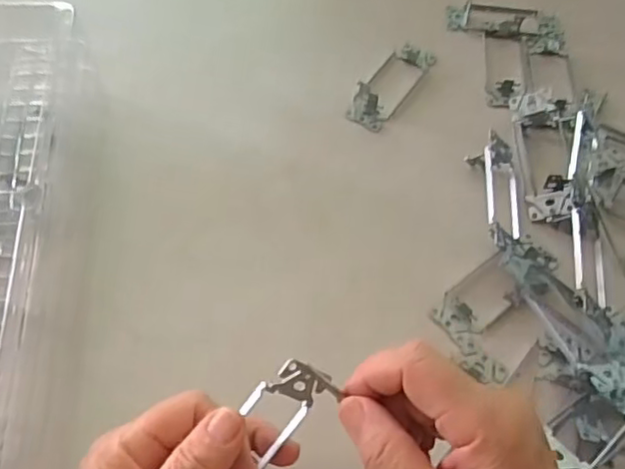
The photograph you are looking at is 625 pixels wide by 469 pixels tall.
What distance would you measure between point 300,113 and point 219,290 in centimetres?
16.8

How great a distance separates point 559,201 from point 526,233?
34 mm

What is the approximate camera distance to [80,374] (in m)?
0.403

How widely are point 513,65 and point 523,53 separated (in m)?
0.018

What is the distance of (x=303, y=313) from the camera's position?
438mm

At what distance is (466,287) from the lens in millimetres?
438

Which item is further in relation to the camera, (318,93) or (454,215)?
(318,93)

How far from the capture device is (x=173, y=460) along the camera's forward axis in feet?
0.954

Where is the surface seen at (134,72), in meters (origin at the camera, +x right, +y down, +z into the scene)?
(-0.148, -0.135, 0.523)

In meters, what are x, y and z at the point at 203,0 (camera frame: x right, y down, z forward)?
(-0.102, -0.218, 0.586)

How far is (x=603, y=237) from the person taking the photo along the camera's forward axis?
468 mm

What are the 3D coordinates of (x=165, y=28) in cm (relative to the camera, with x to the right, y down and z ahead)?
(-13.2, -18.5, 56.3)

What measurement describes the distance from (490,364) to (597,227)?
14.3 cm

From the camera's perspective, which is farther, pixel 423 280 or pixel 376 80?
pixel 376 80

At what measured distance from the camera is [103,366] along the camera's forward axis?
40.9 centimetres

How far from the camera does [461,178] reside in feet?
1.605

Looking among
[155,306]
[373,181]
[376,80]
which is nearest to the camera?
[155,306]

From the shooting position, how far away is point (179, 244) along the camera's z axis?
1.487ft

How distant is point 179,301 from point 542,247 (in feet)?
0.873

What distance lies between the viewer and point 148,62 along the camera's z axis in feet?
1.750

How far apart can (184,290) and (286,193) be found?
0.106 metres

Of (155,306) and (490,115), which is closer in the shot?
(155,306)

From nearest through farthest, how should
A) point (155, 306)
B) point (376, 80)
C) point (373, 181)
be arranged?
1. point (155, 306)
2. point (373, 181)
3. point (376, 80)
